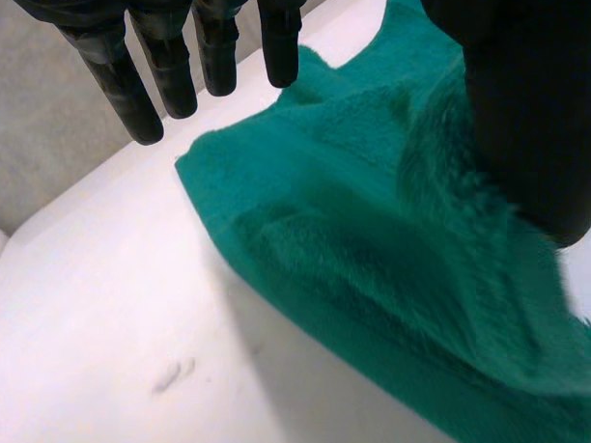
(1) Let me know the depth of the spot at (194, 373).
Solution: Approximately 19.3cm.
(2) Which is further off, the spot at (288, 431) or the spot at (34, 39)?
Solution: The spot at (34, 39).
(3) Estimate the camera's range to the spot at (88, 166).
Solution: Approximately 65.9cm.
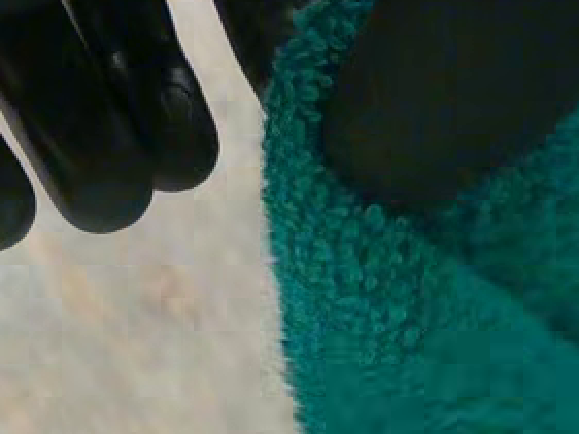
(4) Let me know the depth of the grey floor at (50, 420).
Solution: Approximately 57.3cm.
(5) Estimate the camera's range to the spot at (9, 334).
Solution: Approximately 58.0cm.
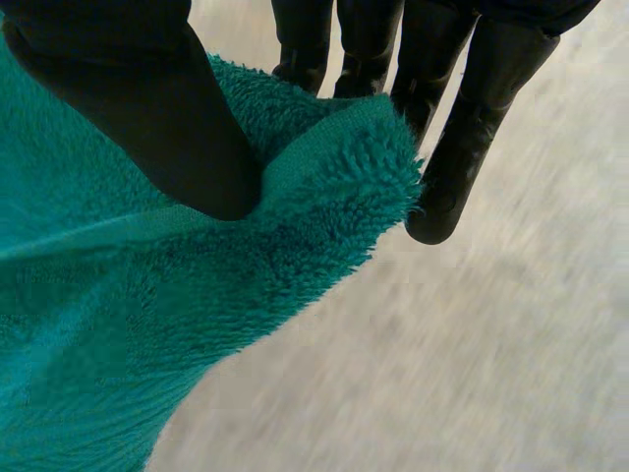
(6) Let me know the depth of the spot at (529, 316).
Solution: Approximately 53.5cm.
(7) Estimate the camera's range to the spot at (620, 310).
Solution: Approximately 52.0cm.
